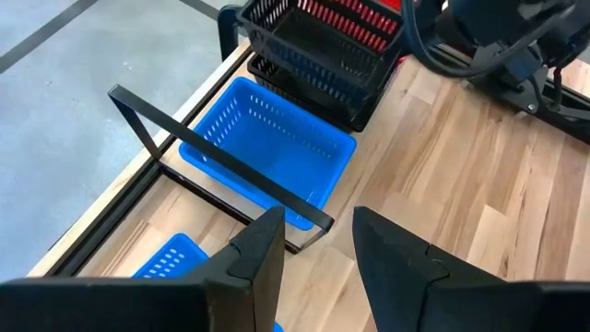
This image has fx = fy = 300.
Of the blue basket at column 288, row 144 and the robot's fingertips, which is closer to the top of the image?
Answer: the blue basket at column 288, row 144
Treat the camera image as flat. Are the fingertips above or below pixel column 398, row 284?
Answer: above
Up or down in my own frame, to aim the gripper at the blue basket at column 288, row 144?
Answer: down
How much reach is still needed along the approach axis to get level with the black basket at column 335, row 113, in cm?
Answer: 27.3
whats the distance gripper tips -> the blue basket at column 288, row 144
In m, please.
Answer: 0.275
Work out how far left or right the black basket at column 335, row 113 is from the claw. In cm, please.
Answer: right: 3.6
